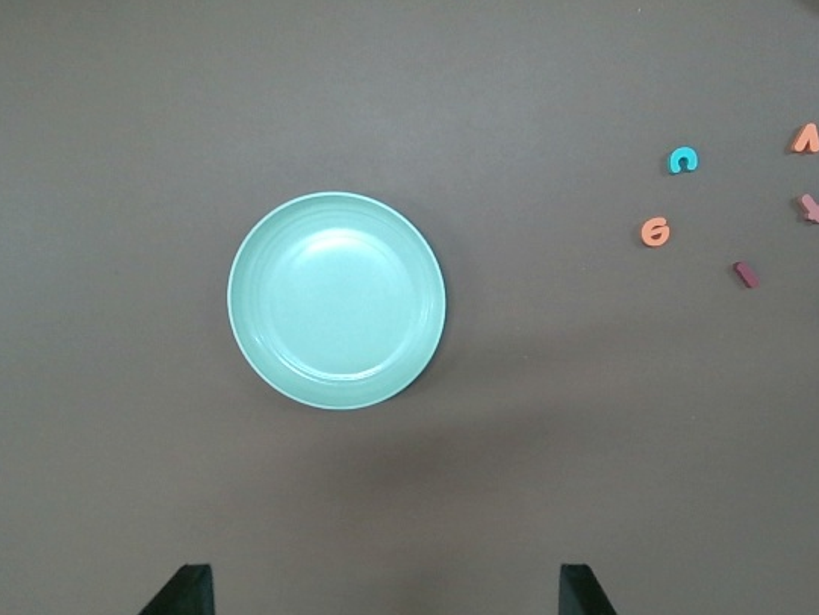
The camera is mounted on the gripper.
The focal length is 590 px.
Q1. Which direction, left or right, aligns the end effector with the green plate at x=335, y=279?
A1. For the green plate at x=335, y=279, it's left.

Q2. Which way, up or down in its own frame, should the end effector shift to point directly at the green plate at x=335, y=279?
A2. The gripper should go up.

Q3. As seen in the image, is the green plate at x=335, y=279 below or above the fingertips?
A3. The green plate at x=335, y=279 appears above the fingertips in the image.

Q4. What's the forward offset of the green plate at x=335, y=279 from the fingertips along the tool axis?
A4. About 0.390 m along the axis.

